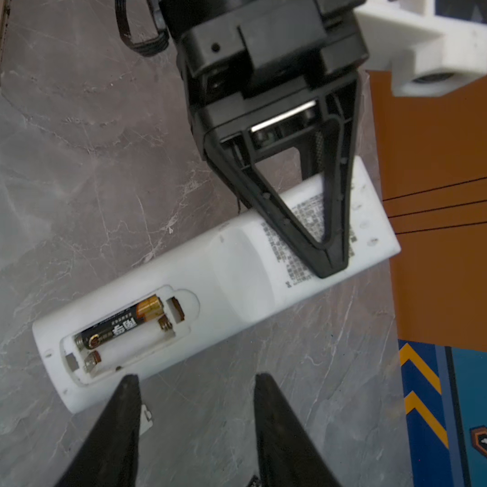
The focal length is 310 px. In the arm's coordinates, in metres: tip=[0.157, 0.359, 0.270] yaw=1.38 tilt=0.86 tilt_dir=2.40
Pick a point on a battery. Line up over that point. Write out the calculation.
Battery: pixel (145, 309)
Going straight down, the gripper lands at: (129, 354)
Error right in the picture ≈ 0.002 m
Error up in the picture ≈ 0.020 m
Picture right, in the arm's axes = (cos(yaw), sin(yaw)) = (cos(1.38), sin(1.38)) = (0.190, 0.982)
Picture up, in the arm's axes = (-sin(yaw), cos(yaw)) = (-0.982, 0.190)
Move = error right × picture right + error up × picture up = 0.002 × (0.190, 0.982) + 0.020 × (-0.982, 0.190) = (-0.019, 0.006) m
Target = tip + move = (0.157, 0.359) + (-0.019, 0.006) = (0.138, 0.365) m
Distance to move = √((-0.019)² + 0.006²) = 0.01992 m
Lined up already (within 0.02 m)? 0.01992 < 0.02, so yes
